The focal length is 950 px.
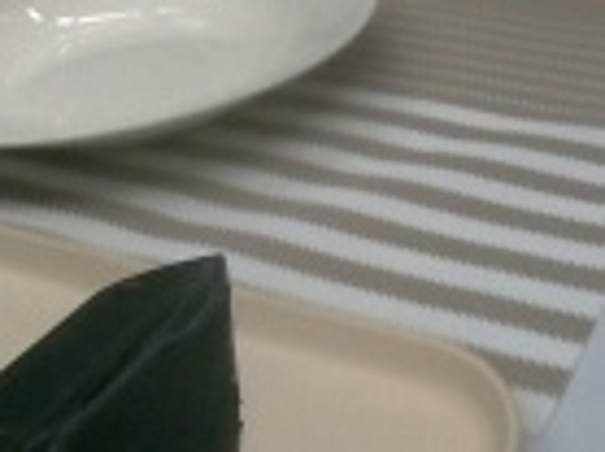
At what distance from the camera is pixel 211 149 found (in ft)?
1.218

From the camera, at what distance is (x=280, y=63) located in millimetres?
376

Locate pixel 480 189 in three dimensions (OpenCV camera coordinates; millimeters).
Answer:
(62, -13, 324)

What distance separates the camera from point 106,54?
1.441 feet

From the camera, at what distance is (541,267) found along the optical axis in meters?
0.285

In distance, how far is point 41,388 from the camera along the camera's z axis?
0.073 meters

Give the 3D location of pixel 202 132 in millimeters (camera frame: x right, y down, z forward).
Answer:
(-36, -36, 382)

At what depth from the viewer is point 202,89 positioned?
0.398 m

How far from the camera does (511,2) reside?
1.481ft

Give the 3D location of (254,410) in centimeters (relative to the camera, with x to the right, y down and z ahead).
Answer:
(-1.1, 4.8, 25.4)

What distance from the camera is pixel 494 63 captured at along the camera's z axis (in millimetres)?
400

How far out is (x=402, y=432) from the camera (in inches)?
9.37
